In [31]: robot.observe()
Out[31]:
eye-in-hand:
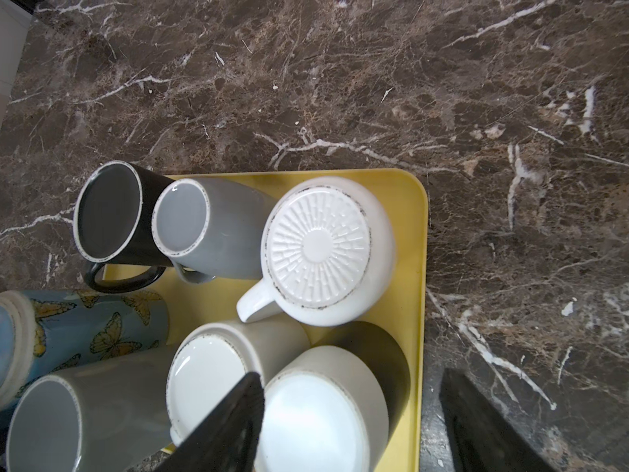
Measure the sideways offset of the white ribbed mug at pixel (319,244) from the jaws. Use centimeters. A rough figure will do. left: 2
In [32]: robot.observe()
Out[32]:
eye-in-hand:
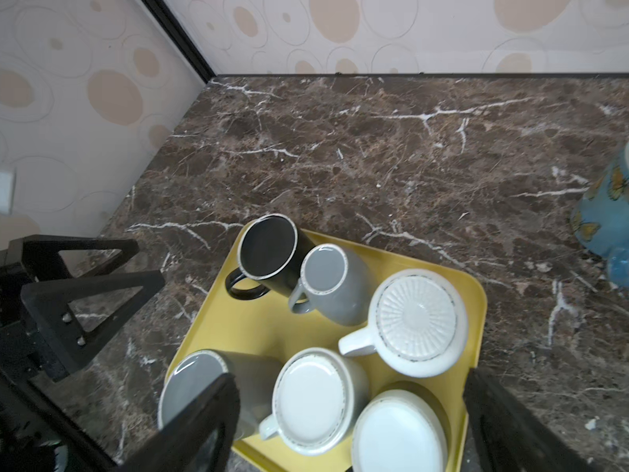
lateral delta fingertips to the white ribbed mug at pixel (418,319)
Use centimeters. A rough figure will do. right: 6
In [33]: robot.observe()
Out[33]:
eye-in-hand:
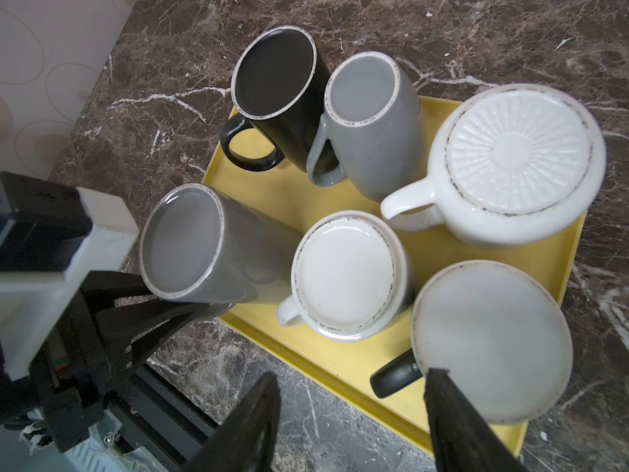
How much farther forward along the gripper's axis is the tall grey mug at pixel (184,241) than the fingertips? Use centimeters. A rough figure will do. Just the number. 10
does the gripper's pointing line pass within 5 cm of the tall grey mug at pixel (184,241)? No.
